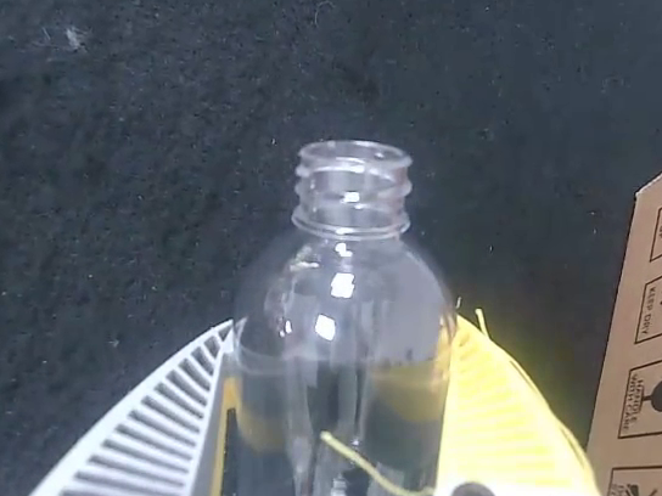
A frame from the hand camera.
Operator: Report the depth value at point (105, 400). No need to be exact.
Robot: 16cm
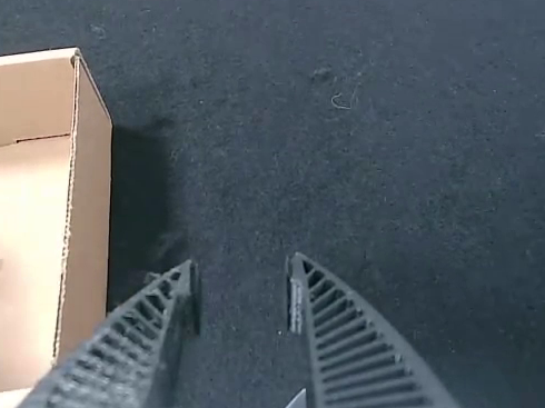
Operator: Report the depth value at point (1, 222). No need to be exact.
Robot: 23cm
